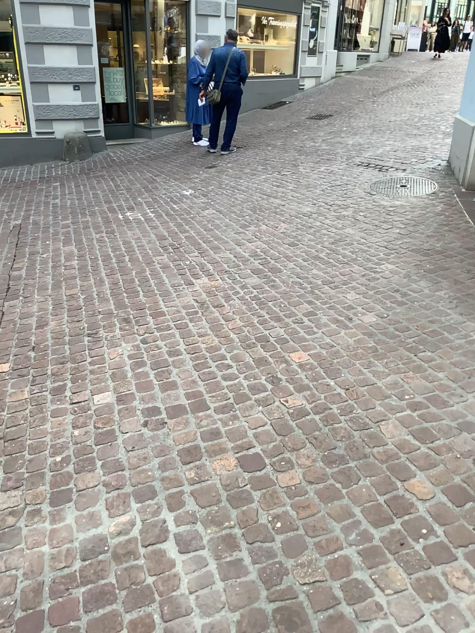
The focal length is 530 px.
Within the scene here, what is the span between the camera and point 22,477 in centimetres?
212

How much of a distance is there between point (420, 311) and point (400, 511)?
5.47ft

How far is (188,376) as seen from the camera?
2715 mm

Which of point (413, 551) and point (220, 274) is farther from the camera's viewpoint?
point (220, 274)

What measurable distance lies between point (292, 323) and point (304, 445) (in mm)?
1094

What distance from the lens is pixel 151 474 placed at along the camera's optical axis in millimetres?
2082

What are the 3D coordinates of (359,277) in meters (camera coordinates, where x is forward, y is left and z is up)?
(3.75, -0.87, 0.23)

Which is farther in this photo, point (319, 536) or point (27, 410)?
point (27, 410)

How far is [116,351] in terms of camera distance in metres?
2.99

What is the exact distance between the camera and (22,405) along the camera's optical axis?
258 centimetres

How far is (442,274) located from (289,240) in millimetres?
1318

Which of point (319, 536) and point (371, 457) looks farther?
point (371, 457)

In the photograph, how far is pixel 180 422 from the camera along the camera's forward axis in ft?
7.77

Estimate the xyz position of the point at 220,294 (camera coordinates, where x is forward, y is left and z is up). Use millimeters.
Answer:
(3607, 112, 105)

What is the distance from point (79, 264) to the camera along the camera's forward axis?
435cm

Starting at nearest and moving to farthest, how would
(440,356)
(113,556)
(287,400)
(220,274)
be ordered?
(113,556), (287,400), (440,356), (220,274)

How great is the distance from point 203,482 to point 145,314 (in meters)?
1.58

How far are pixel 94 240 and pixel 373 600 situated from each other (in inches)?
161

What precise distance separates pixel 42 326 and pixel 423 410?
2.34 meters

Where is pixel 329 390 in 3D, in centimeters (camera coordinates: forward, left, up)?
(252, -44, -39)

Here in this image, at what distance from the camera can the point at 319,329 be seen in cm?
309

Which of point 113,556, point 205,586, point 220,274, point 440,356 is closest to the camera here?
point 205,586

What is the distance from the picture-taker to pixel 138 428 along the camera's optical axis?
2.35 m
